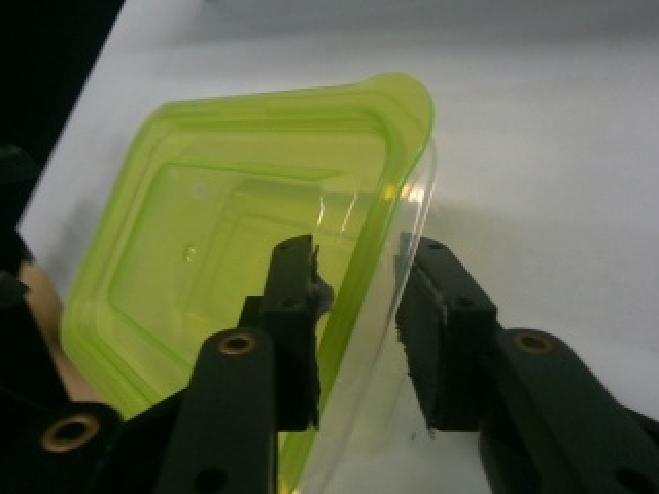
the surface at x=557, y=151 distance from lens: 13 centimetres
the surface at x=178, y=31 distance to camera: 34 centimetres
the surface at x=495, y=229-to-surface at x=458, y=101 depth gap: 2 centimetres
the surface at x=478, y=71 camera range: 15 centimetres
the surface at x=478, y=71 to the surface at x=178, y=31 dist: 27 centimetres
